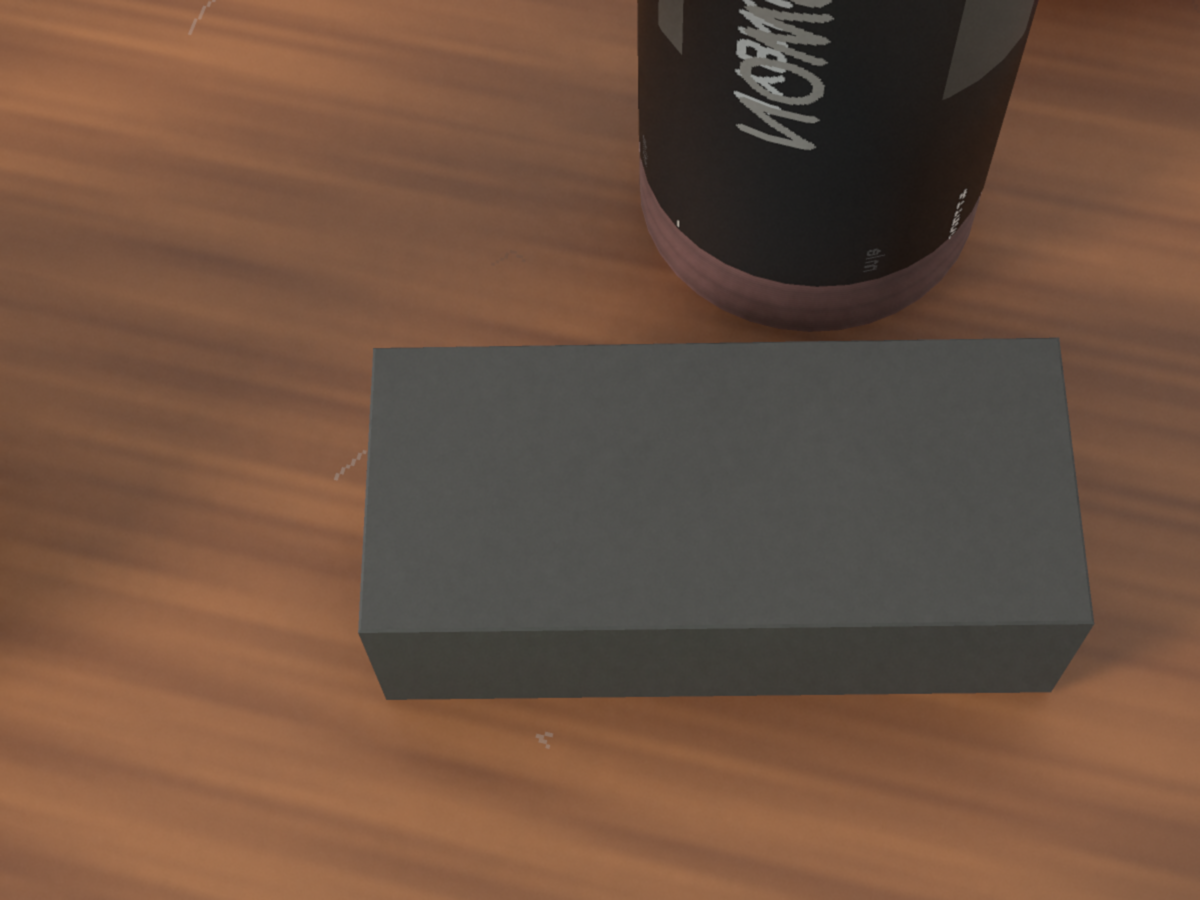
Q: Find the distance between the block near (721, 520) and the camera.
A: 26.2 cm
Q: Find the distance between the surface at (1004, 538) and the camera.
A: 26.0 cm
Q: Find the distance between the surface at (678, 672) and the camera.
A: 27.3 cm
Q: Find the distance between the surface at (1097, 258) and the camera.
A: 31.5 cm
Q: Find the distance between the surface at (484, 294) and the camera.
A: 31.4 cm
Q: Find the distance between the surface at (432, 530) and the camera.
A: 26.3 cm
Q: Say the depth of the surface at (415, 49).
A: 33.6 cm
Q: Estimate the distance that separates the surface at (1004, 538) and the block near (721, 520).
A: 3.9 cm
